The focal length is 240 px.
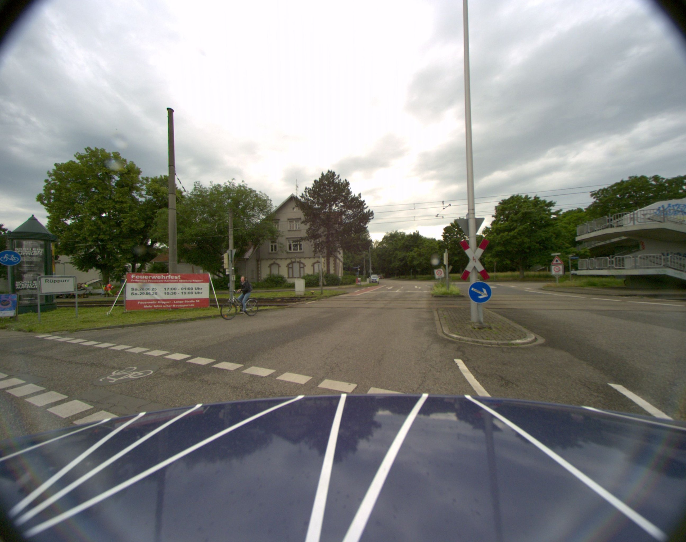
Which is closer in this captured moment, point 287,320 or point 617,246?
point 287,320

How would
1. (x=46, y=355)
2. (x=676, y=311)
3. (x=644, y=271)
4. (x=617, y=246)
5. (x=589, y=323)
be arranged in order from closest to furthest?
1. (x=46, y=355)
2. (x=589, y=323)
3. (x=676, y=311)
4. (x=644, y=271)
5. (x=617, y=246)

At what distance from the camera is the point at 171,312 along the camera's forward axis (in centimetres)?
1237

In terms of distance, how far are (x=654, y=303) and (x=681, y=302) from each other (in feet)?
4.26

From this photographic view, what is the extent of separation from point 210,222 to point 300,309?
907 inches

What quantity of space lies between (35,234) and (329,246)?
24252 mm

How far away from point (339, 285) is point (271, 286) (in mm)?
9924

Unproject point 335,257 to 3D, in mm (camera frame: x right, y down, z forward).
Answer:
(-1455, -2661, 39361)

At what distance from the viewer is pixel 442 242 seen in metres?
48.1

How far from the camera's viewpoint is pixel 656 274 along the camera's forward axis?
15.0 m

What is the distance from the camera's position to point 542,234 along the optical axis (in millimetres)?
33617

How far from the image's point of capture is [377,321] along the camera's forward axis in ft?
28.6

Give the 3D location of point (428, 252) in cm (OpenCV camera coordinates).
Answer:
(2054, -529, 5906)

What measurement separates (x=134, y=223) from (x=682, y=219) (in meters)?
58.7

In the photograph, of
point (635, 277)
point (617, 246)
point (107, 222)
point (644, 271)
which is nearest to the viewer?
point (644, 271)

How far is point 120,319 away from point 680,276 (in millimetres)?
30310

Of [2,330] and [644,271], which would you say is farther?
[644,271]

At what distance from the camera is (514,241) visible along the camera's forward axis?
34751 millimetres

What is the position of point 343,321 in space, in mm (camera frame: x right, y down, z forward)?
(-42, 1741, 8710)

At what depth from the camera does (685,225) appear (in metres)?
14.6

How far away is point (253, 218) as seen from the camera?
31635 millimetres

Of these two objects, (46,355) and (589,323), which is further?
(589,323)

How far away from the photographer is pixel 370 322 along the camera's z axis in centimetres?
855
